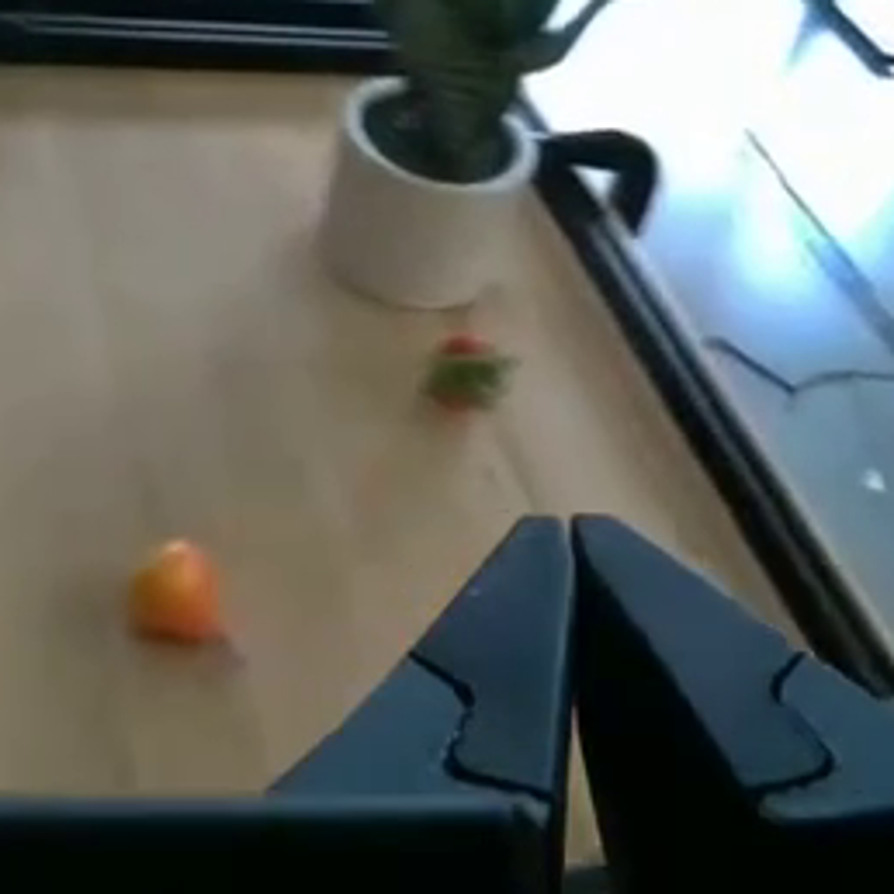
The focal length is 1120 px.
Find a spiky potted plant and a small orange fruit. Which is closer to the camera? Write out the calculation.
Spiky potted plant: pixel (434, 168), depth ≈ 52.4 cm
Small orange fruit: pixel (171, 587), depth ≈ 38.2 cm
Depths: 38.2 < 52.4
Closer to the camera: small orange fruit
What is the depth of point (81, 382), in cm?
46.6
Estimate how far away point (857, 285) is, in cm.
225.2
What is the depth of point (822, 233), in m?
2.363
